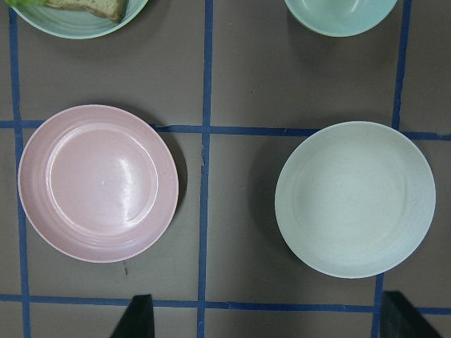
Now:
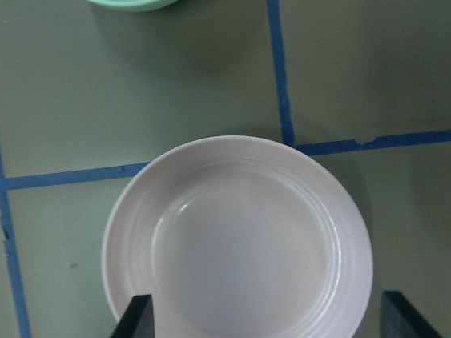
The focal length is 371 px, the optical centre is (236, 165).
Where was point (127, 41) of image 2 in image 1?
[303, 49]
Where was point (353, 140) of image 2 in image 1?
[436, 133]
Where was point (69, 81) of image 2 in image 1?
[261, 69]
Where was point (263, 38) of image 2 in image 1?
[392, 60]
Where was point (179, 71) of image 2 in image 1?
[333, 73]
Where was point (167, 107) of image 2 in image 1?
[321, 95]
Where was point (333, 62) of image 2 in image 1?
[433, 81]
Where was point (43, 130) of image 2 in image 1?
[239, 99]
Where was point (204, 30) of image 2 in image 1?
[355, 49]
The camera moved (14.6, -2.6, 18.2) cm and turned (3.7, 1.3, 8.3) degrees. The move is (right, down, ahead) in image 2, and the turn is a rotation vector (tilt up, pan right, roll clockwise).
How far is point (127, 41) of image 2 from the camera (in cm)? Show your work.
Same point in image 1: (303, 49)
Lens distortion: small
Corrected for the turn = (303, 49) rotated by (-3.7, -1.3, -8.3) degrees = (278, 67)
Disparity in x = 278 - 127 = 151 px
Pixels from centre = 278 - 236 = 42 px
Depth = (focal length · move right - pixels from centre · move ahead) / disparity = (371 · 14.6 - 42 · 18.2) / 151 = (5416.6 - 764.4) / 151 = 4652.2 / 151 = 30.8 cm
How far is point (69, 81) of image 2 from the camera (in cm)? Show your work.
Same point in image 1: (261, 69)
Lens distortion: small
Corrected for the turn = (261, 69) rotated by (-3.7, -1.3, -8.3) degrees = (240, 92)
Disparity in x = 240 - 69 = 171 px
Pixels from centre = 240 - 236 = 4 px
Depth = (focal length · move right - pixels from centre · move ahead) / disparity = (371 · 14.6 - 4 · 18.2) / 171 = (5416.6 - 72.8) / 171 = 5343.8 / 171 = 31.3 cm
